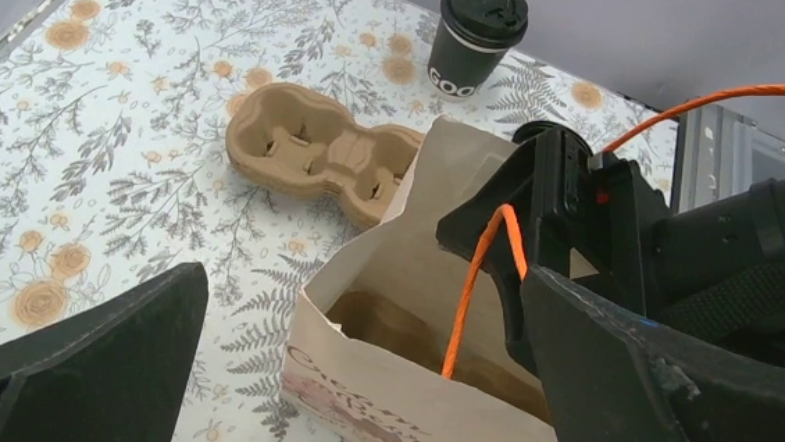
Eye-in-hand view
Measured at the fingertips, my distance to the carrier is 393 mm.
